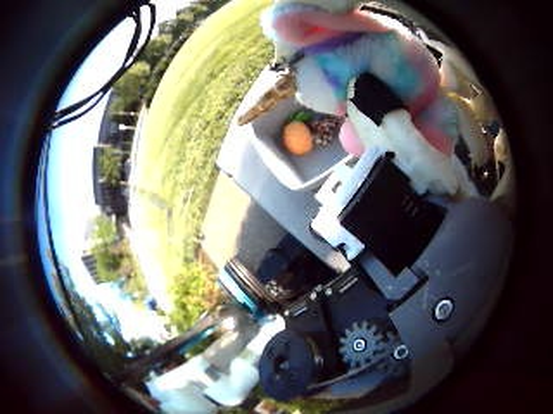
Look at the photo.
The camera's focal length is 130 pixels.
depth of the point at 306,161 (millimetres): 412
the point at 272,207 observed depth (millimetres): 524
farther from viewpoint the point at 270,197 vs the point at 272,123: point at 270,197
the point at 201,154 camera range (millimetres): 1631
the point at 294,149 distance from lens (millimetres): 368
